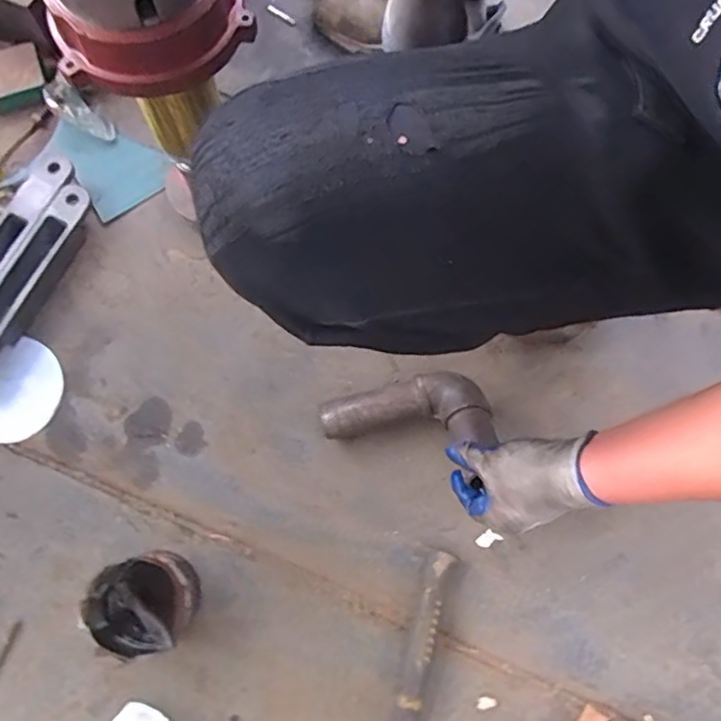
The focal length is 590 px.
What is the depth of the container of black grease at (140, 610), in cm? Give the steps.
Edge pixels: (79, 604), (199, 604)
True size ≈ 13.1 cm
Size in pixels = 199 − 79 = 120 px
Depth = focal length × true size / size in pixels = 590 × 13.1 / 120 = 64.4 cm
